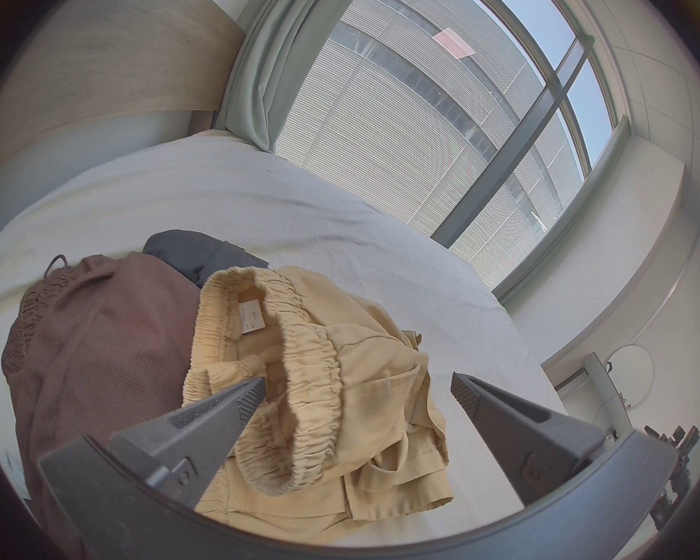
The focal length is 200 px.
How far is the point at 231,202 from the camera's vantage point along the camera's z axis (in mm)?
356

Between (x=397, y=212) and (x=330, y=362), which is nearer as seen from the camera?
(x=330, y=362)

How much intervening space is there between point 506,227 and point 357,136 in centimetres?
137.3

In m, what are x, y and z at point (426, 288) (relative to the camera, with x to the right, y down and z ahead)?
(0.235, 0.025, 0.585)

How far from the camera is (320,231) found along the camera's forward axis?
1.547ft

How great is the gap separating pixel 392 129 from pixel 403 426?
124.2 centimetres

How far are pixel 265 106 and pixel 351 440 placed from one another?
108.6 centimetres

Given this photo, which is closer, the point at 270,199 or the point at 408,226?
the point at 270,199

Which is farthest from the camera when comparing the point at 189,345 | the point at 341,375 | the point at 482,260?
the point at 482,260

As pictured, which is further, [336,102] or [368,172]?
[368,172]

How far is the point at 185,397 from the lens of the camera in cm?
10.1

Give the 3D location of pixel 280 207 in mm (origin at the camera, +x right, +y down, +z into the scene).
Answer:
(-168, -174, 450)

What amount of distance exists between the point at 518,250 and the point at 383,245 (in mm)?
1740

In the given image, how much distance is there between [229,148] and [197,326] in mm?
735

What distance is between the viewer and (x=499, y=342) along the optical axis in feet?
2.027

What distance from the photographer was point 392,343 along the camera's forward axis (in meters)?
0.132

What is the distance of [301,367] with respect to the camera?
9.2 centimetres

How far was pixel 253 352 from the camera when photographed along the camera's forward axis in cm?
16.7

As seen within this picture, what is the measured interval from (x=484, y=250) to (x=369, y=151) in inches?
49.57

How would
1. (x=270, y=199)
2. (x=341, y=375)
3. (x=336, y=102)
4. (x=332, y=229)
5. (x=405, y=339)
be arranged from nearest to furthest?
1. (x=341, y=375)
2. (x=405, y=339)
3. (x=270, y=199)
4. (x=332, y=229)
5. (x=336, y=102)

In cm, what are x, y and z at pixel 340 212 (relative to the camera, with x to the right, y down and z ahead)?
(-3.1, -22.9, 65.8)

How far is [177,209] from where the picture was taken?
0.843 feet

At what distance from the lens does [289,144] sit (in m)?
0.896
